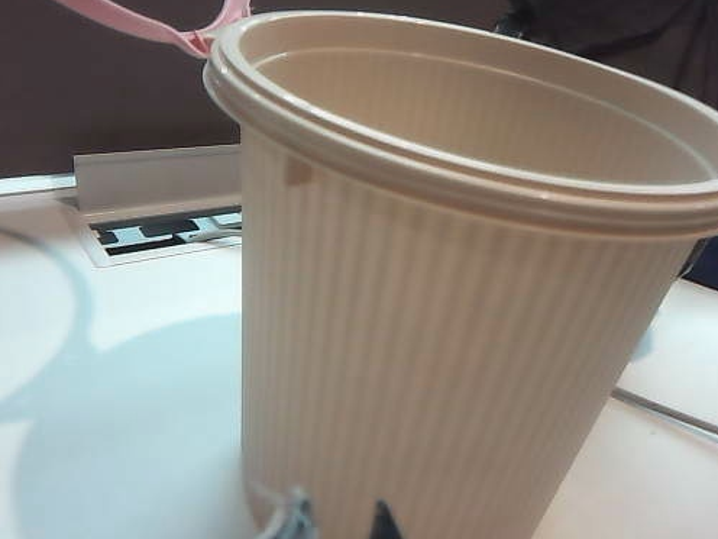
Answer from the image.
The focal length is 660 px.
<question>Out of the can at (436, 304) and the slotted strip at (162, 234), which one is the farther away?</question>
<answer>That would be the slotted strip.</answer>
